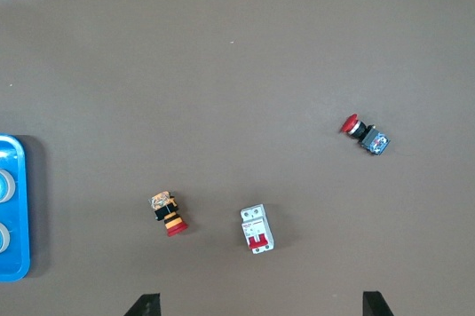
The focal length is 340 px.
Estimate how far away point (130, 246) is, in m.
0.63
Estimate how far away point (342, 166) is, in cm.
61.6
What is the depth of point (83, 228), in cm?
63.1
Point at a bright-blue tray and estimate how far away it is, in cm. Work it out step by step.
Position in the image: (12, 211)
Edges: (14, 138), (14, 280)
Apparent size = 280 − 138 = 142 px
True size ≈ 25.5 cm
Distance = focal length × true size / apparent size = 340 × 25.5 / 142 = 61.1 cm
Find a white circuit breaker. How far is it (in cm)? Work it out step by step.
Position in the image: (256, 225)
Edges: (250, 207), (263, 251)
Apparent size = √((263 − 250)² + (251 − 207)²) = 46 px
True size ≈ 7.6 cm
Distance = focal length × true size / apparent size = 340 × 7.6 / 46 = 56.2 cm
